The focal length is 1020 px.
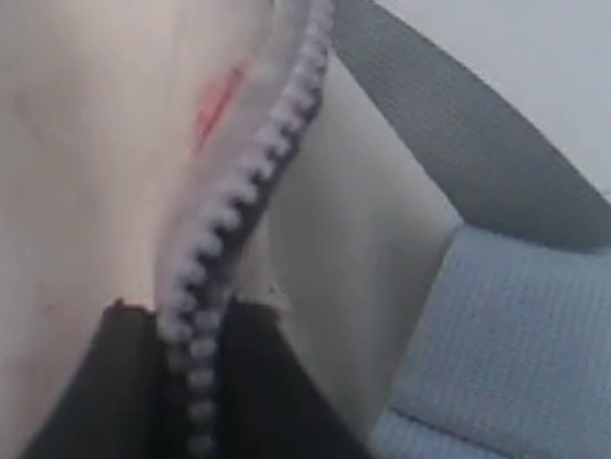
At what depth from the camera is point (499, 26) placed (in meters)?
0.319

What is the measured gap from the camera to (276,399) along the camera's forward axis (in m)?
0.095

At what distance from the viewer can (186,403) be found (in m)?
0.096

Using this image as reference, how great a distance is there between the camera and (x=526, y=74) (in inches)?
12.58

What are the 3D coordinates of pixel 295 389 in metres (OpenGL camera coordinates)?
(-0.001, -0.014, -0.098)

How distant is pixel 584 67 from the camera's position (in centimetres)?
32.5

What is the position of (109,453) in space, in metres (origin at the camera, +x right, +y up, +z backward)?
(-0.016, -0.018, -0.085)

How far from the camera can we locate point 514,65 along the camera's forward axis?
0.319m

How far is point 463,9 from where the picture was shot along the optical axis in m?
0.317

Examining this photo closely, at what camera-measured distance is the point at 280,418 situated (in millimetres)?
92

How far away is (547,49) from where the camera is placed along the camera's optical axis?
1.056 feet
